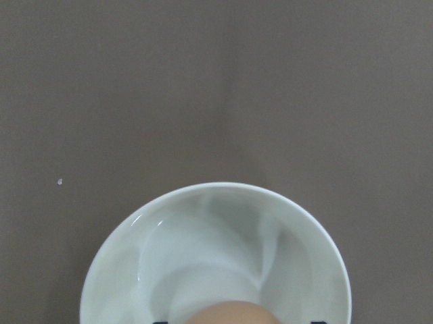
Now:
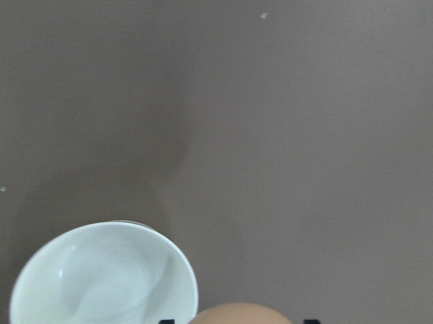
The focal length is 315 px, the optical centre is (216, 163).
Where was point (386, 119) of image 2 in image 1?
out of view
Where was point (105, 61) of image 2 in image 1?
out of view
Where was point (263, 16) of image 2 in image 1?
out of view
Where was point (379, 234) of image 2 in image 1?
out of view
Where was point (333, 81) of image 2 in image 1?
out of view
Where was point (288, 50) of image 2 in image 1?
out of view
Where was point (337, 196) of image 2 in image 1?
out of view
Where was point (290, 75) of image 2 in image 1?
out of view
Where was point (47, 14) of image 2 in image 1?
out of view
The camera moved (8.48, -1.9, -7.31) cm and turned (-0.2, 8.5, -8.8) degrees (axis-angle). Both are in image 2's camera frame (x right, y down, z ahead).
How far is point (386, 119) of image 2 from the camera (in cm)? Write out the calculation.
Same point in image 1: out of view, so can't triangulate
Estimated depth: about 30.0 cm
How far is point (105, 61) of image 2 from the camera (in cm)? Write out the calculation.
Same point in image 1: out of view, so can't triangulate
Estimated depth: about 24.4 cm
